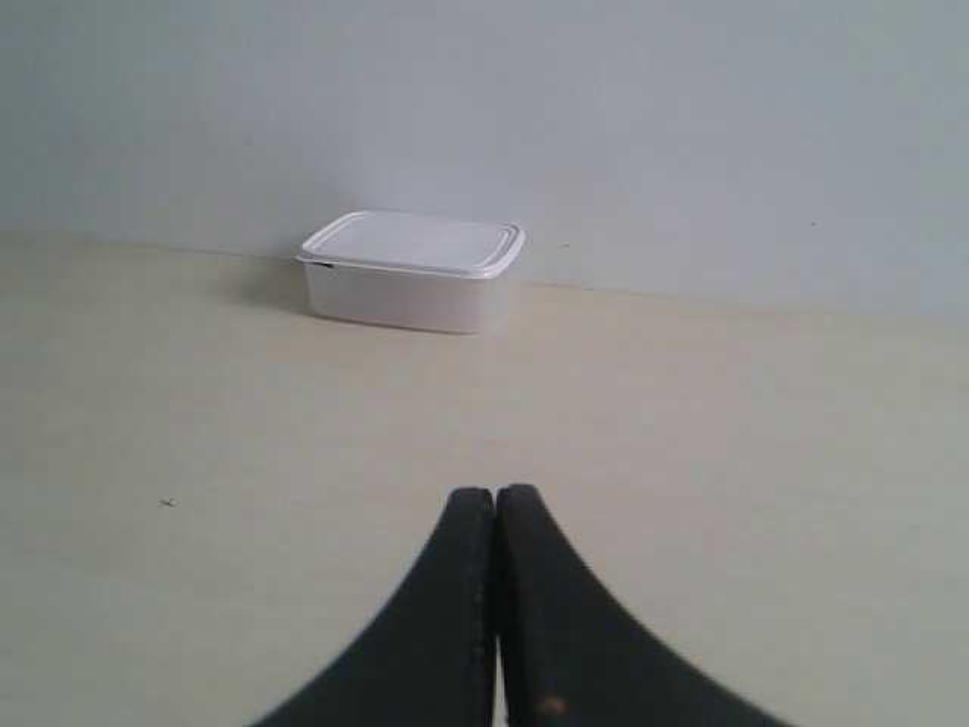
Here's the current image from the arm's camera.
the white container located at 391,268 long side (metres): 0.186
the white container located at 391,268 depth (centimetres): 62.7
